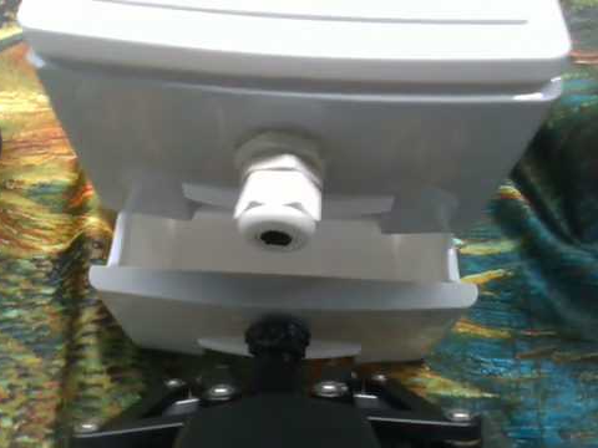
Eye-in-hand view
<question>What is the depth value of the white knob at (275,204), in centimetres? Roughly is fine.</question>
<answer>18 cm</answer>
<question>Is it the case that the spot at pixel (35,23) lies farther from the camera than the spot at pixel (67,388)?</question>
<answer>no</answer>
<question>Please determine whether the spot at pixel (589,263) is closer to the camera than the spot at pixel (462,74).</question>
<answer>no</answer>
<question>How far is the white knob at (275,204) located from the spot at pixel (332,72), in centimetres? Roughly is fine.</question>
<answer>4 cm</answer>
